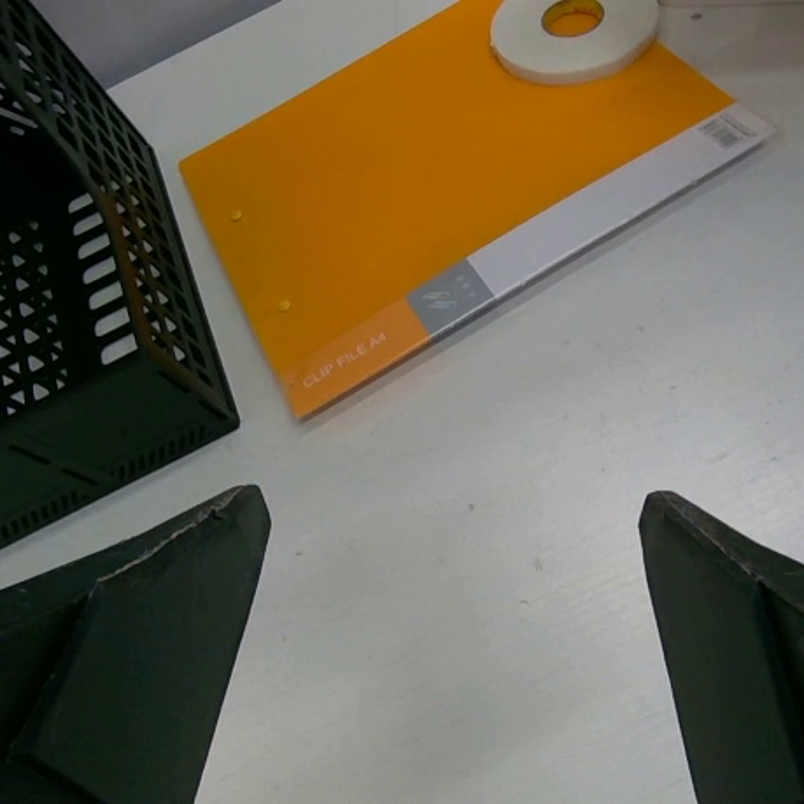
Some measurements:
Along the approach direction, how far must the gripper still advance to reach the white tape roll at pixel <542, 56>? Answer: 386 mm
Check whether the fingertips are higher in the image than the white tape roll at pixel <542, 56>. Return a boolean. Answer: False
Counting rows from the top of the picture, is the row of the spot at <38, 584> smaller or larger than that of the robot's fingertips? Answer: Larger
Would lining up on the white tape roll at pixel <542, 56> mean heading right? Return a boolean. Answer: True
